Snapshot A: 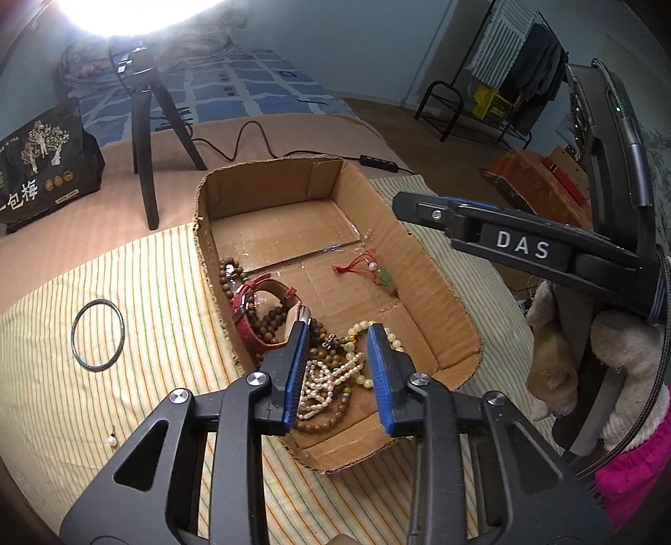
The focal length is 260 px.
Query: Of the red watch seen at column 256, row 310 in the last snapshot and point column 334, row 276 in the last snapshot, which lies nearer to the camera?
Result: red watch seen at column 256, row 310 in the last snapshot
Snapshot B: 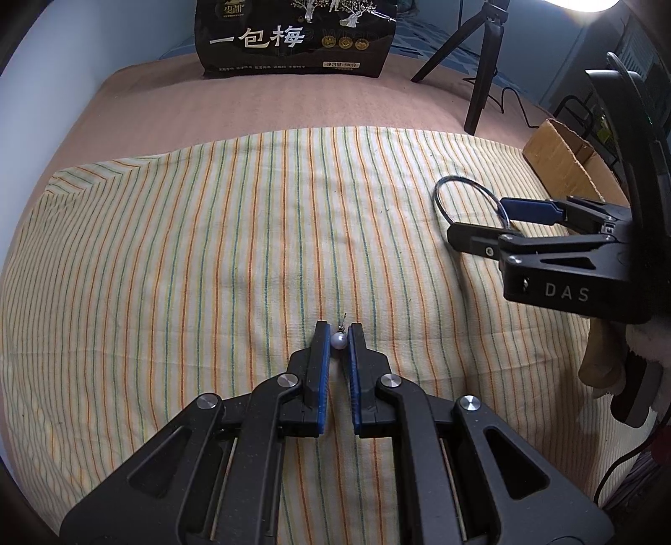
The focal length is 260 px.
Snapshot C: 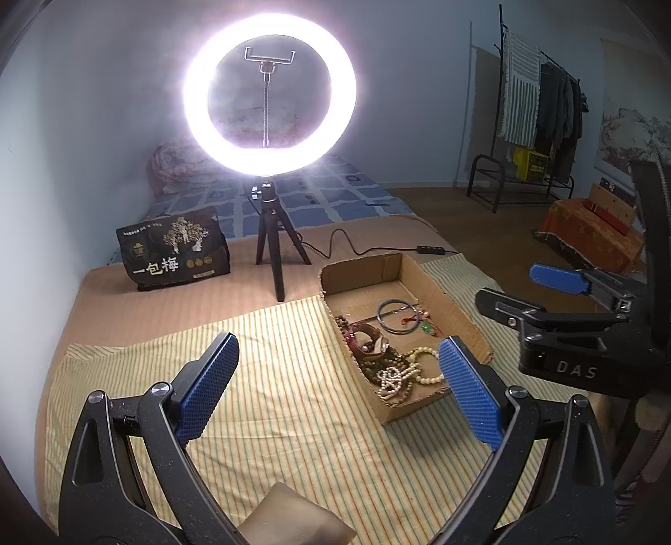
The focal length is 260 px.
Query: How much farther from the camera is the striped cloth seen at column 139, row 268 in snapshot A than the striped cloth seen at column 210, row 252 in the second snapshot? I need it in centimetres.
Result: 7.0
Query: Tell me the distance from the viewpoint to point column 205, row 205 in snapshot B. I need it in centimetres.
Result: 14.4
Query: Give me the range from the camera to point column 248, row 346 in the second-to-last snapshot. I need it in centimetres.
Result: 11.4
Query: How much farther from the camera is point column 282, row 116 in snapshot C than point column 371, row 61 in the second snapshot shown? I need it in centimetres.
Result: 72.9
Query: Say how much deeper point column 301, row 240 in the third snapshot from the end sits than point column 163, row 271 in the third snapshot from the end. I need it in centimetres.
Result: 5.7
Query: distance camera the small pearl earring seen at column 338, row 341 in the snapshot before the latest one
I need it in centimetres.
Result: 11.7
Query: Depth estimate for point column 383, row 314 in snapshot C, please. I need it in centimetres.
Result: 41.0
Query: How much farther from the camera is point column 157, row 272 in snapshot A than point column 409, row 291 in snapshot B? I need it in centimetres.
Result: 6.9
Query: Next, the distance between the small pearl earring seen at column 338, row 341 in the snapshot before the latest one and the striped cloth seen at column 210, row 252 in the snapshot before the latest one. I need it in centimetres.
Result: 8.4
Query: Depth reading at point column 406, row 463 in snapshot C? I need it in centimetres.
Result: 22.2
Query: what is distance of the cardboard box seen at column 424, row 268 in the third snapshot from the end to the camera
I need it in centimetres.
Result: 22.9
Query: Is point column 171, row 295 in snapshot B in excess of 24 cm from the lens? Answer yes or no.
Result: No.
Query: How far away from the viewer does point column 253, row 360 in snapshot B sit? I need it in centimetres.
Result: 11.2
